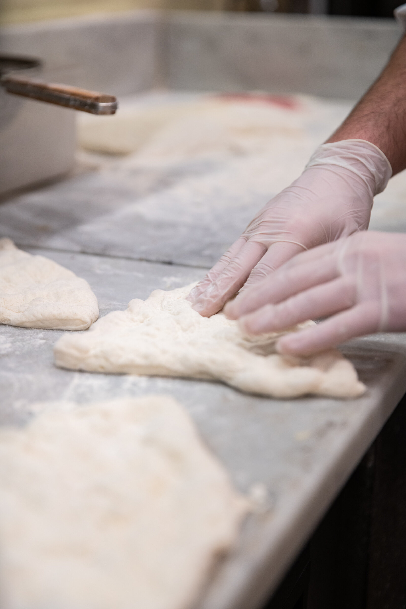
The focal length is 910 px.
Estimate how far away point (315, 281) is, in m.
0.63
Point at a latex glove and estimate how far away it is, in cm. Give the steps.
Position in the image: (299, 218)
Endpoints: (193, 306), (382, 152)
Size in the image = √((382 - 193)² + (306 - 152)²) = 244 px
True size ≈ 20.0 cm
Depth = focal length × true size / size in the image = 910 × 20.0 / 244 = 74.6 cm
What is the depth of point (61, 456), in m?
0.54
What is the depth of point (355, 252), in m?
0.63
